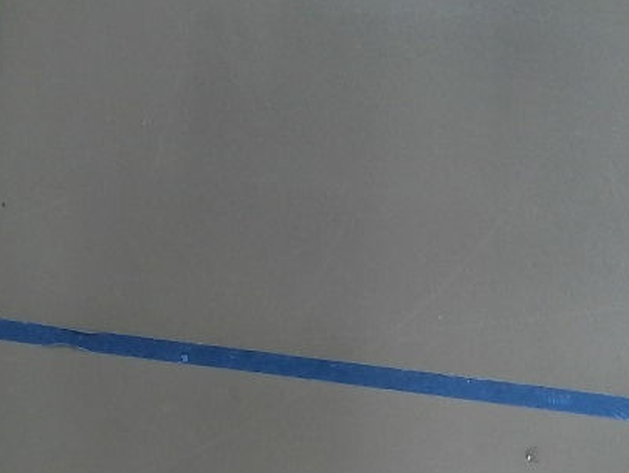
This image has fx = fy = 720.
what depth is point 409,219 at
318 millimeters

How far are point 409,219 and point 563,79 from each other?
90 millimeters

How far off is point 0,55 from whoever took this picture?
339 millimeters

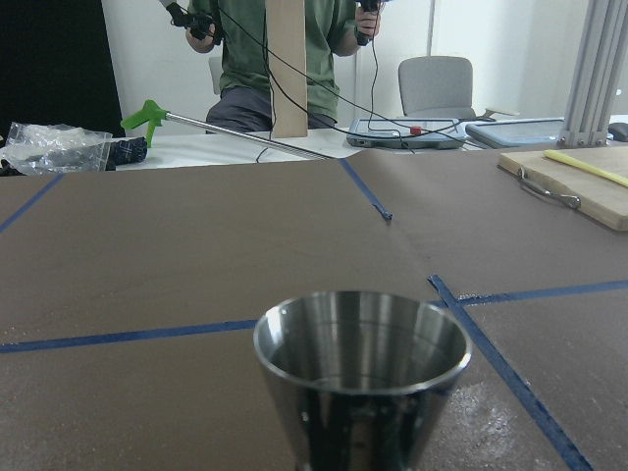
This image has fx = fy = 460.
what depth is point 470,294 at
384 millimeters

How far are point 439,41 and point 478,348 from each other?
2609 millimeters

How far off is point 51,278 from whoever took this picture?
434 millimeters

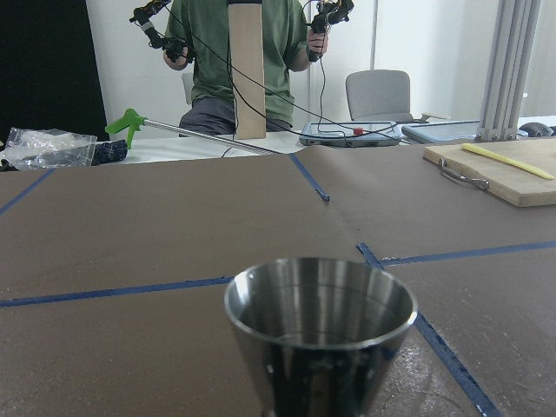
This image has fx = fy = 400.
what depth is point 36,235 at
435 millimeters

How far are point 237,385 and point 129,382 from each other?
66 millimeters

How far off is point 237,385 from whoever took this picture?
238 millimeters

